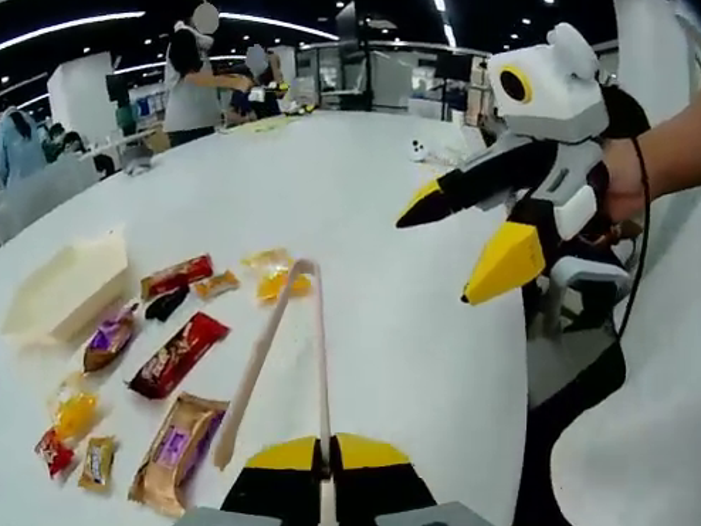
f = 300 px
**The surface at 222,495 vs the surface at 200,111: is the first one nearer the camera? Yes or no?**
yes

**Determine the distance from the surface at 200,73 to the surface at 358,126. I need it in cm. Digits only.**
83.5

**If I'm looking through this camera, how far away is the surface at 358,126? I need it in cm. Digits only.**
113.3

